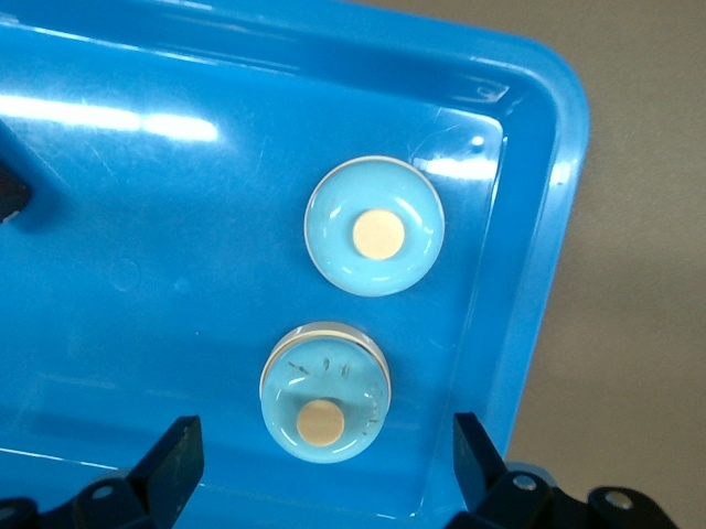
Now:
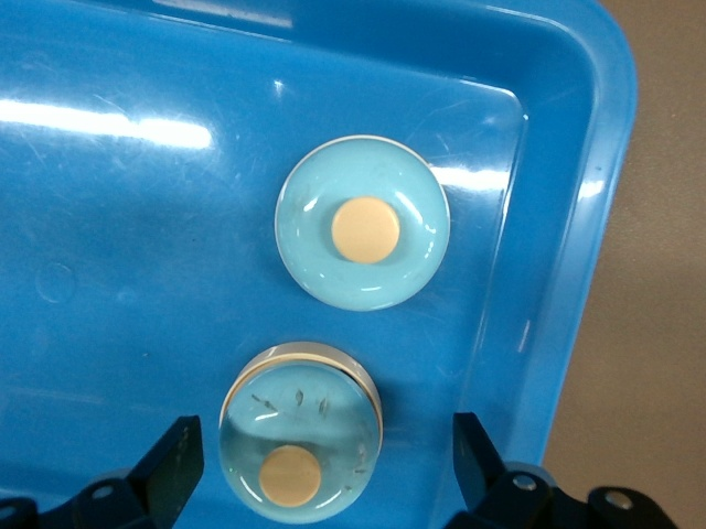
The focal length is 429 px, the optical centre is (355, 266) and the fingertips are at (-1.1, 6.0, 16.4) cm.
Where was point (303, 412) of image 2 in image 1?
[330, 375]
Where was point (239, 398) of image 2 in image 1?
[278, 364]
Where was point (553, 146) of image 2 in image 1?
[526, 164]
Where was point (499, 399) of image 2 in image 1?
[483, 369]
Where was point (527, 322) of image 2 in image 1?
[505, 306]
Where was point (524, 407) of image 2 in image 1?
[502, 374]
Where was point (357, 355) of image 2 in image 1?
[370, 332]
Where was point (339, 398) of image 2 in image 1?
[357, 365]
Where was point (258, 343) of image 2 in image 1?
[290, 322]
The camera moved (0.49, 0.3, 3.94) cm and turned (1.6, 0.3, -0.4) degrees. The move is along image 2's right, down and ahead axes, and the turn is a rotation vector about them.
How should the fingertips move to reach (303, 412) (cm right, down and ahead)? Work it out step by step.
Match in image 1: (330, 375)
Lens distortion: small
Without the rotation = (330, 375) rotated by (-1.6, -0.3, 0.4) degrees = (327, 388)
Parallax in x = 327 - 303 = 24 px
Pixels from centre = 327 - 355 = -28 px
Depth = (focal length * move right - pixels from centre * move ahead) / parallax = (429 * 0.49 - (-28) * 3.94) / 24 = (210.21 - (-110.32)) / 24 = 320.53 / 24 = 13.4 cm
Right of the camera = (x - centre x) * depth / focal length = (303 - 355) * 13.4 / 429 = -1.6 cm
Down from the camera = (y - centre y) * depth / focal length = (412 - 266) * 13.4 / 429 = 4.6 cm
Offset = (right, down, depth) - fingertips = (-1.6, 4.6, 13.4) - (-1.1, 6.0, 16.4) = (-0.5, -1.4, -3.0) cm
If I closed now, would that point be between the fingertips? maybe
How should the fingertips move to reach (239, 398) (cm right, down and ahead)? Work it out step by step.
Match in image 1: (278, 364)
Lens distortion: small
Without the rotation = (278, 364) rotated by (-1.6, -0.3, 0.4) degrees = (274, 376)
Parallax in x = 274 - 239 = 35 px
Pixels from centre = 274 - 355 = -81 px
Depth = (focal length * move right - pixels from centre * move ahead) / parallax = (429 * 0.49 - (-81) * 3.94) / 35 = (210.21 - (-319.14)) / 35 = 529.35 / 35 = 15.1 cm
Right of the camera = (x - centre x) * depth / focal length = (239 - 355) * 15.1 / 429 = -4.1 cm
Down from the camera = (y - centre y) * depth / focal length = (398 - 266) * 15.1 / 429 = 4.6 cm
Offset = (right, down, depth) - fingertips = (-4.1, 4.6, 15.1) - (-1.1, 6.0, 16.4) = (-3.0, -1.4, -1.3) cm
If I closed now, would that point be between the fingertips? maybe
